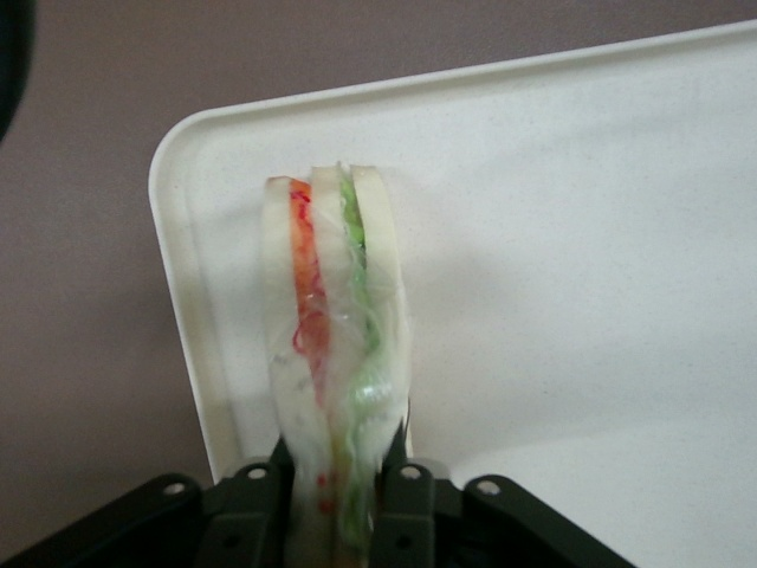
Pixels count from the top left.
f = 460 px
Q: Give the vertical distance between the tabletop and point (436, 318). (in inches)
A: Relative to the tabletop, the height of point (436, 318) is 0.0 inches.
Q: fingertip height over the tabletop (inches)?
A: To bring its tips level with the tabletop, the hand must descend 2.1 inches.
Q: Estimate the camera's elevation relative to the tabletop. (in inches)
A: The lens's height over the tabletop is 8.0 inches.
